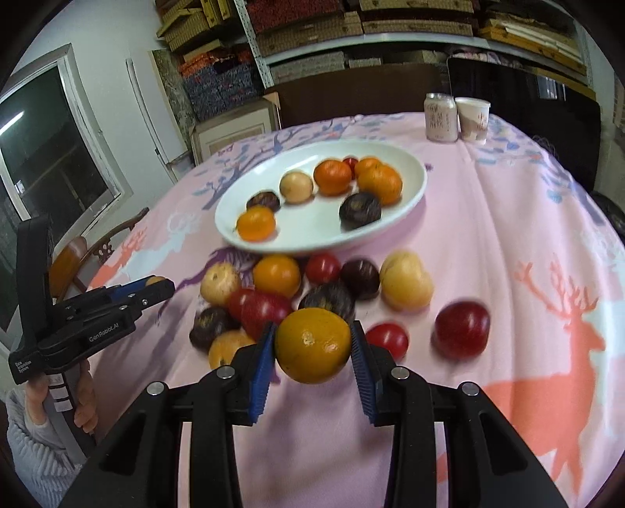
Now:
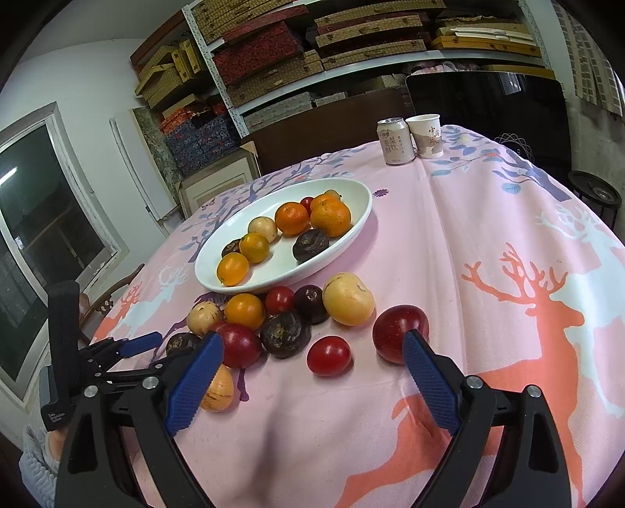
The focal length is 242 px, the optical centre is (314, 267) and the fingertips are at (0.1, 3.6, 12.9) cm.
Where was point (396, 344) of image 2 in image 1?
[463, 340]
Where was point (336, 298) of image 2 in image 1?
[399, 280]
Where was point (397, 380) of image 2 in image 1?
[450, 375]
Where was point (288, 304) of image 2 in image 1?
[334, 275]
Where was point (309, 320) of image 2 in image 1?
[357, 296]
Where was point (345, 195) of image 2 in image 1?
[393, 163]
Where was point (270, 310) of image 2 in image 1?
[310, 278]
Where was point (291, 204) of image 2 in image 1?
[333, 162]
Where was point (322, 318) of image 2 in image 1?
[371, 295]
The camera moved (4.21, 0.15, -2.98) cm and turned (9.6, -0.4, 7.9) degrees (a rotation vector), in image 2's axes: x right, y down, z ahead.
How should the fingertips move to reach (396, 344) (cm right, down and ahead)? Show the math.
In image 1: (463, 340)
Lens distortion: too large to triangulate
Depth ≈ 13.7 cm
Right of the camera ≈ 5.0 cm
Down from the camera ≈ 4.7 cm
Offset = (right, down, depth) - fingertips = (5.0, 4.7, 13.7) - (0.1, 3.6, 12.9) = (4.9, 1.1, 0.8) cm
Would closing now pinch that exact spot? maybe
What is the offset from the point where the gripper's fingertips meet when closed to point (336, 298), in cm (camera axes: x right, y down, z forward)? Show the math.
In image 1: (399, 280)
Lens distortion: small
Without the rotation = (399, 280) rotated by (-9.6, 0.4, -7.9) degrees = (406, 309)
Shift in x = 406 - 336 = 70 px
Pixels from centre = 406 - 314 = 92 px
Depth = (focal length * move right - pixels from centre * move ahead) / shift = (242 * 4.21 - 92 * (-2.98)) / 70 = (1018.82 - (-274.16)) / 70 = 1292.98 / 70 = 18.5 cm
Right of the camera = (x - centre x) * depth / focal length = (336 - 314) * 18.5 / 242 = 1.7 cm
Down from the camera = (y - centre y) * depth / focal length = (298 - 267) * 18.5 / 242 = 2.4 cm
Offset = (right, down, depth) - fingertips = (1.7, 2.4, 18.5) - (0.1, 3.6, 12.9) = (1.6, -1.2, 5.6) cm
Would closing now pinch that exact spot? no
